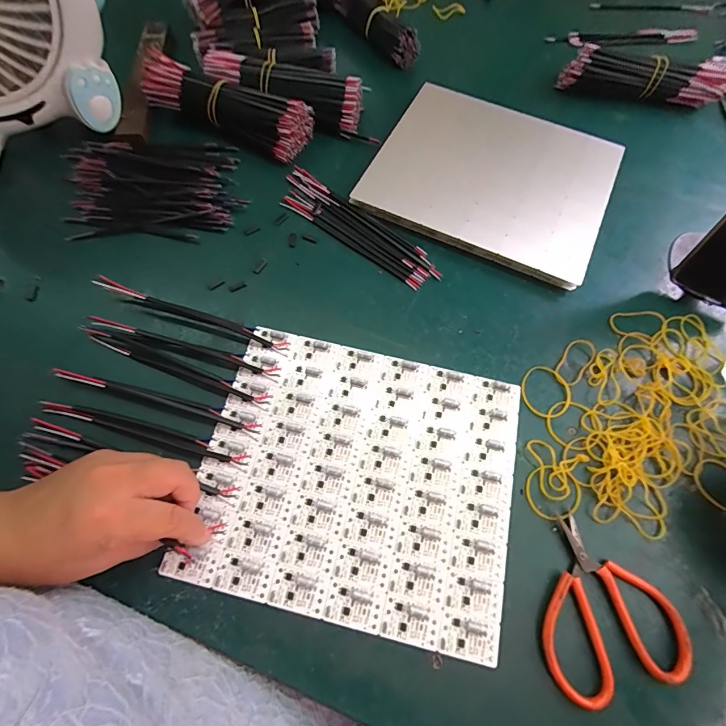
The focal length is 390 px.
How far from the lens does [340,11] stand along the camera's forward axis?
503 millimetres

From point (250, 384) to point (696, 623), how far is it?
36.7 cm

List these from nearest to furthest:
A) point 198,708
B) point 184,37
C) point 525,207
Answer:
point 198,708
point 525,207
point 184,37

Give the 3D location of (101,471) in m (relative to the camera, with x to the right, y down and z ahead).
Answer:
(-0.158, 0.066, 0.234)

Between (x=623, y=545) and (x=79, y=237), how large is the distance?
548mm

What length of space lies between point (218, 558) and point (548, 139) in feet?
1.701

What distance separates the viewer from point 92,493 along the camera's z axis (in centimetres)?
22.5

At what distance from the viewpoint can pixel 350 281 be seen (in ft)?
1.217

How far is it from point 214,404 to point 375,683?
228 millimetres

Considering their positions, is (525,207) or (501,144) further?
(501,144)

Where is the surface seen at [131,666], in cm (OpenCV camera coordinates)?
(-13.5, 17.7, 22.7)

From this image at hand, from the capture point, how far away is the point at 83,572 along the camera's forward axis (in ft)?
0.769

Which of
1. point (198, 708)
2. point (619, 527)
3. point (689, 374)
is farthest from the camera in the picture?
point (689, 374)

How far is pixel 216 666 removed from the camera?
0.251 metres

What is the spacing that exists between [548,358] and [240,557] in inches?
11.66

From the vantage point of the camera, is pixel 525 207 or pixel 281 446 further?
pixel 525 207

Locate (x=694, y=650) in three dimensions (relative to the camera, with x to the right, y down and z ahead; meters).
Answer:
(0.223, 0.193, 0.261)

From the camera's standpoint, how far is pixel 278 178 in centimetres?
41.2

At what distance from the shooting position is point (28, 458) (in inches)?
11.71

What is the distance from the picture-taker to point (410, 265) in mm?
375

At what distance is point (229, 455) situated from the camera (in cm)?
30.5

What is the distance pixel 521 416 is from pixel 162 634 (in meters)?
0.302

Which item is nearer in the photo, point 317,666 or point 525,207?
point 317,666
